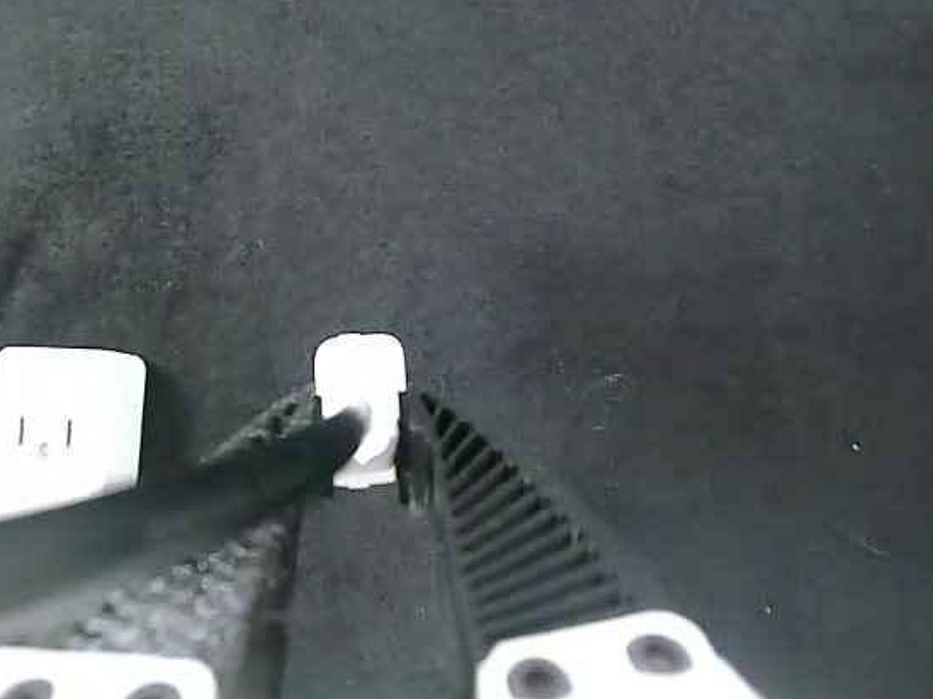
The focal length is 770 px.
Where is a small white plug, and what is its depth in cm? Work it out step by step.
Pixel: (357, 395)
Edge pixels: (356, 331), (368, 486)
Size in pixels = √((368 - 356)² + (486 - 331)²) = 155 px
True size ≈ 2.5 cm
Distance from the camera = focal length × true size / size in pixels = 770 × 2.5 / 155 = 12.4 cm
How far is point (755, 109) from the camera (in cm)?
18.7
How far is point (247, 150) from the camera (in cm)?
20.3
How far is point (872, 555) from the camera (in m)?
0.168
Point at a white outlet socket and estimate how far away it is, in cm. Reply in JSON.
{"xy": [63, 431], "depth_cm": 17.7}
